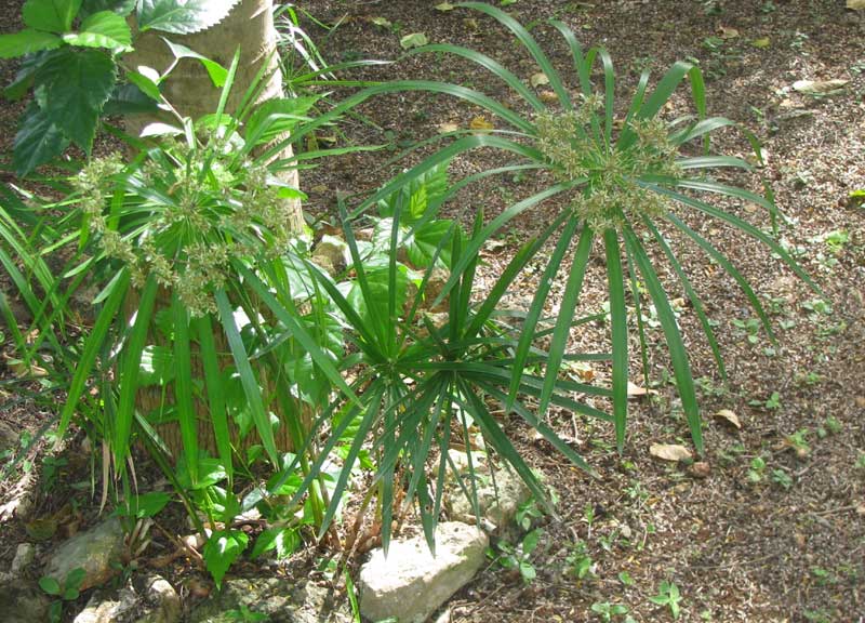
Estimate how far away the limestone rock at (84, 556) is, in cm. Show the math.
Edge pixels: (43, 578), (124, 538)
Physical span ~ 22.7 cm
Apparent span = sqrt((124 - 43)**2 + (578 - 538)**2) = 90 px
Focal length ~ 900 px
Depth = focal length * physical span / apparent span = 900 * 22.7 / 90 = 227.0 cm
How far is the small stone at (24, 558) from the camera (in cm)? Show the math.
Edge pixels: (28, 542), (16, 573)
Physical span ~ 8.5 cm
Apparent span = sqrt((28 - 16)**2 + (573 - 542)**2) = 33 px
Depth = focal length * physical span / apparent span = 900 * 8.5 / 33 = 231.8 cm
